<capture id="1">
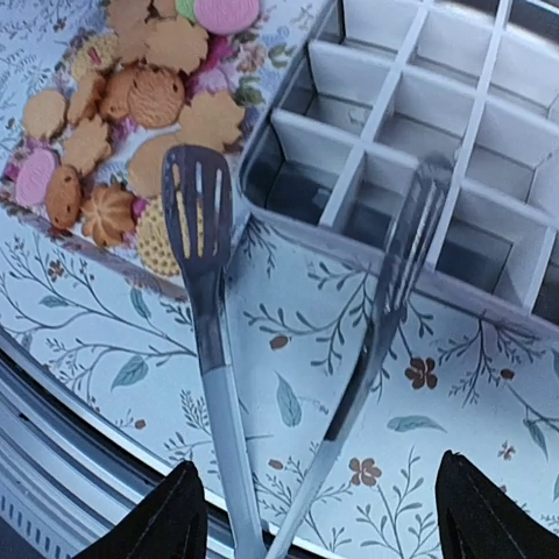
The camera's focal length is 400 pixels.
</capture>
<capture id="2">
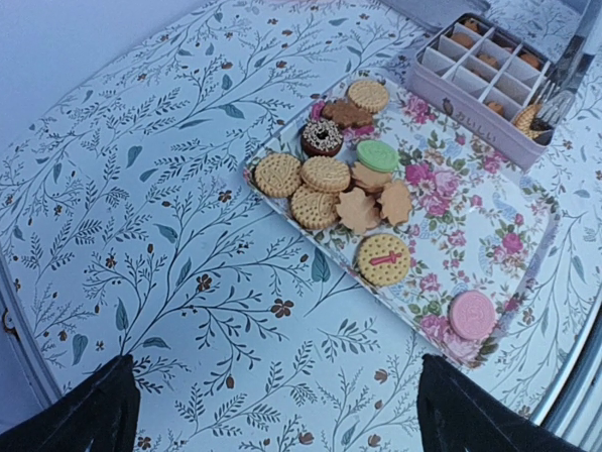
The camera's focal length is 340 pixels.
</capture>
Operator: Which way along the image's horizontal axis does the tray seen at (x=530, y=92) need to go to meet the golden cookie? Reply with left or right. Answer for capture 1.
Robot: left
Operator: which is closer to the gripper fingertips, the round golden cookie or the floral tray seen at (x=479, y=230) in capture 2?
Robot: round golden cookie
